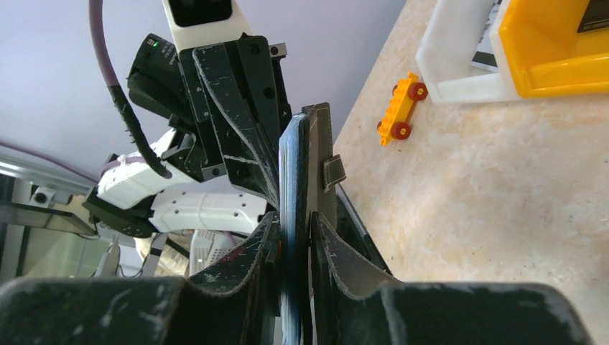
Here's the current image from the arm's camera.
| jaw tips to the small yellow toy forward along the approach axis | 279 millimeters |
| the small yellow toy side relative to gripper (left/right) | right |
